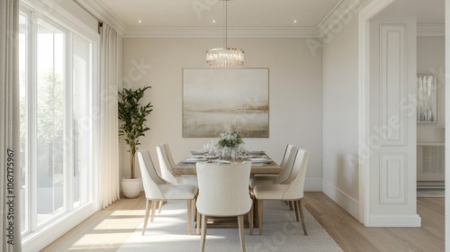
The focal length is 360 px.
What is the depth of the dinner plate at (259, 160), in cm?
458.0
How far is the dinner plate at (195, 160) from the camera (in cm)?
457.8
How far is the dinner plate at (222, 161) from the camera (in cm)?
418.9
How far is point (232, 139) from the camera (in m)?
4.523
